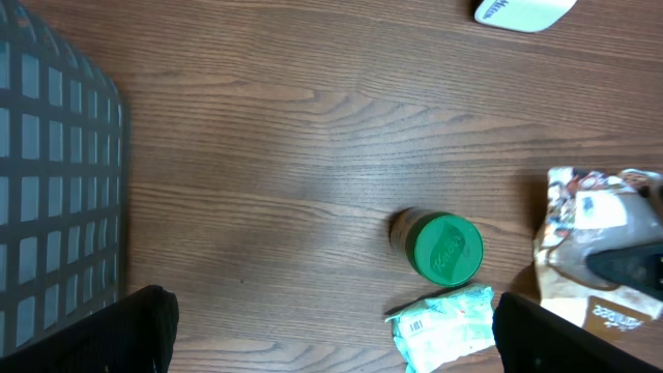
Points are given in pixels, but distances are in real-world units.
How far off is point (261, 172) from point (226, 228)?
2.83 inches

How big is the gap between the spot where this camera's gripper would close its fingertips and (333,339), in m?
0.318

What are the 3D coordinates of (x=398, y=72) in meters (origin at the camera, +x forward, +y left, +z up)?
(0.379, -0.073, 0.131)

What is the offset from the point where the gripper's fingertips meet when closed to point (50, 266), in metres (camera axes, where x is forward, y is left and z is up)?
(0.121, 0.183, -0.018)

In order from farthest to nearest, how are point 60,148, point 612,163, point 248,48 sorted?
point 612,163 → point 248,48 → point 60,148

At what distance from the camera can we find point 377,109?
0.378m

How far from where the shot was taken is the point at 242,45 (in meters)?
0.363

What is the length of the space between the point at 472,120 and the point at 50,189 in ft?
1.291

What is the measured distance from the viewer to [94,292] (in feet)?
0.899

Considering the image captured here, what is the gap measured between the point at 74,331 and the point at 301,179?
310 millimetres

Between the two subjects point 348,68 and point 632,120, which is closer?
point 348,68

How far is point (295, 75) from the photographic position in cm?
36.9

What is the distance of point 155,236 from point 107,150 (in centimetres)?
11.0

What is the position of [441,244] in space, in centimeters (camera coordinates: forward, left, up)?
(30.2, -9.7, -5.1)

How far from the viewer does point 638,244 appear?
346mm

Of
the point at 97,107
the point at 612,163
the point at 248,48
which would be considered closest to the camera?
the point at 97,107

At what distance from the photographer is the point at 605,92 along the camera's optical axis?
0.403m

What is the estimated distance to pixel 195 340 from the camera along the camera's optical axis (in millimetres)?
367

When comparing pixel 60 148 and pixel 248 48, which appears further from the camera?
pixel 248 48

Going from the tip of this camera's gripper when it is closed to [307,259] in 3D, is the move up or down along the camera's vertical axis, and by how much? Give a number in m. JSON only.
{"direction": "down", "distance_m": 0.046}

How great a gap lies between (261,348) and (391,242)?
0.613 feet

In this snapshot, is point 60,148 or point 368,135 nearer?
point 60,148

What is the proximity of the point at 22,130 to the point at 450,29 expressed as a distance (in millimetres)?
395

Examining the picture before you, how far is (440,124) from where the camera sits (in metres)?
0.385

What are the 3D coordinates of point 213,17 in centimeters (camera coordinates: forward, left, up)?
(36.0, 12.9, 18.4)

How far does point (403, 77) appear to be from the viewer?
0.380 m

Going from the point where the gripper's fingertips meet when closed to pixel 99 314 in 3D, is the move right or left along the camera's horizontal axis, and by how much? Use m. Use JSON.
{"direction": "left", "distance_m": 0.050}
